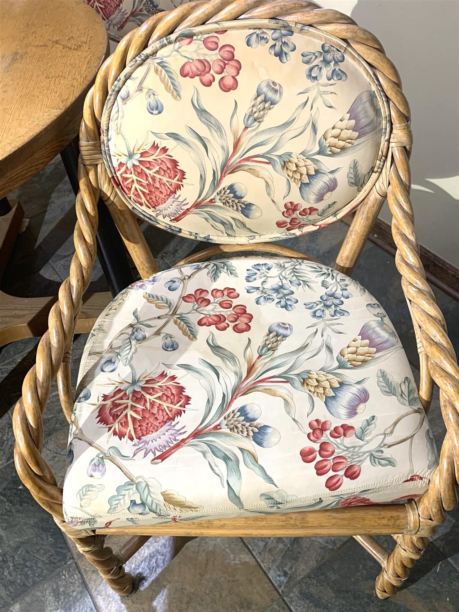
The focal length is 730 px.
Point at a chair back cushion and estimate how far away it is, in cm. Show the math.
Pixel: (246, 132)
Endpoints: (101, 139), (388, 122)
Apparent size = √((388 - 101)² + (139 - 122)²) = 288 px
Actual size ≈ 42.5 cm
Depth = focal length × actual size / apparent size = 730 × 42.5 / 288 = 107.7 cm
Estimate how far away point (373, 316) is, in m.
1.13
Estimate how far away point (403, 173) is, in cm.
107.5
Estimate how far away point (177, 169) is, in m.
1.11
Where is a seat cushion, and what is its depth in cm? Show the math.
Pixel: (241, 398)
Endpoints: (73, 417), (413, 383)
Apparent size = √((413 - 73)² + (417 - 383)²) = 342 px
Actual size ≈ 48.7 cm
Depth = focal length × actual size / apparent size = 730 × 48.7 / 342 = 104.0 cm
